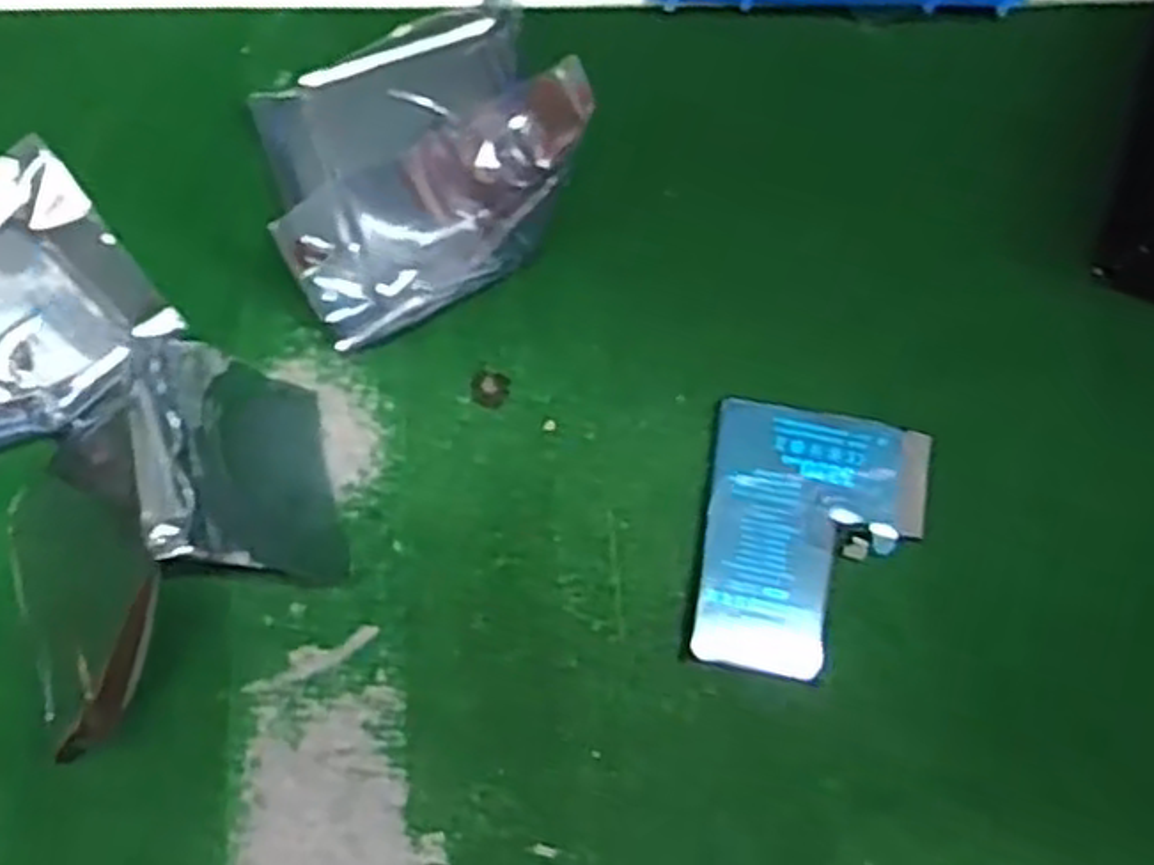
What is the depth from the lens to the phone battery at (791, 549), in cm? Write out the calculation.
Opposite edges: (828, 414), (784, 680)
Actual size across the view: about 7.6 cm
Size in the image = sqrt((828 - 784)^2 + (680 - 414)^2) = 270 px
Focal length: about 1110 px
Distance = focal length * actual size / size in the image = 1110 * 7.6 / 270 = 31.2 cm
